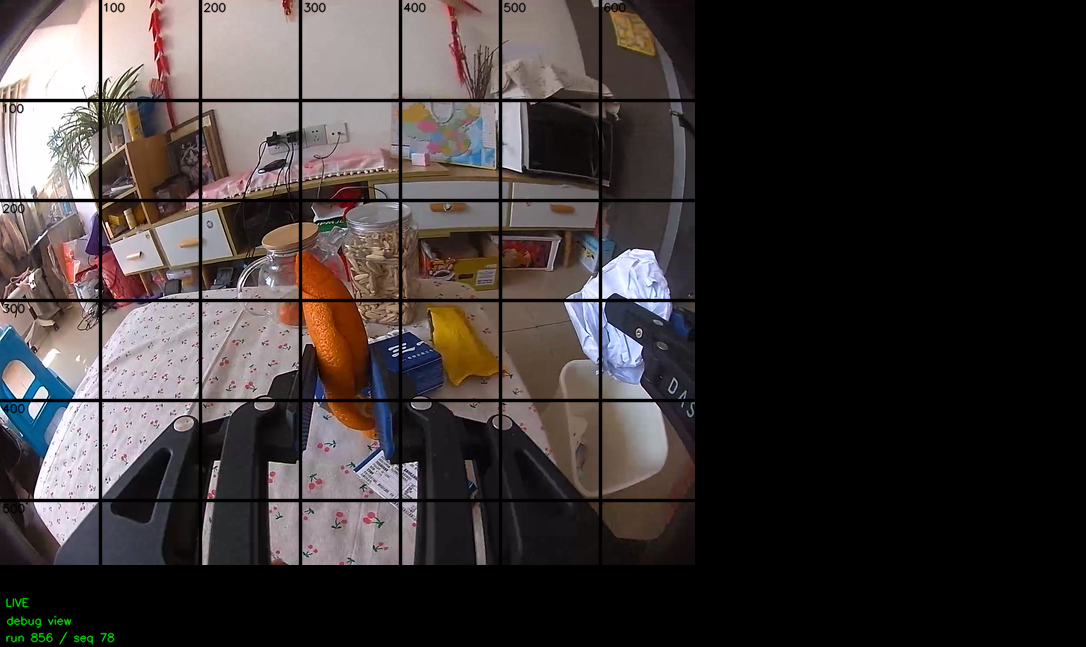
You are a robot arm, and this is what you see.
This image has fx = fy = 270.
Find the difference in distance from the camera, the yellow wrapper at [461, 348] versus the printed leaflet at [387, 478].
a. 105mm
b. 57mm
a.
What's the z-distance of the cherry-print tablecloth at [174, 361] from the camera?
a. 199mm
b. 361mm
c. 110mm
b.
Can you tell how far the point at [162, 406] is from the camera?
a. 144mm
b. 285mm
b.
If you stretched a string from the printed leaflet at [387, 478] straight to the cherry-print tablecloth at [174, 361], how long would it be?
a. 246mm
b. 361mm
b.
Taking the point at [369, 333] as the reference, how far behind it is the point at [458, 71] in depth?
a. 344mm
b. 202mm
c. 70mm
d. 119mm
a.
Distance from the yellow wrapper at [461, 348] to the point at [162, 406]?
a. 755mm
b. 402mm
b.
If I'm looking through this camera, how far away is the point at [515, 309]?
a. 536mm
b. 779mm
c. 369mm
b.
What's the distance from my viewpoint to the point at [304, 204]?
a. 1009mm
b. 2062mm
a.
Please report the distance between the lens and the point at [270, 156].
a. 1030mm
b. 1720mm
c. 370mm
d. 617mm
a.
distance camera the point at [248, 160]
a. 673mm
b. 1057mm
b.
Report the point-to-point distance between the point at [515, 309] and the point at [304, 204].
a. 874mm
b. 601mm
a.
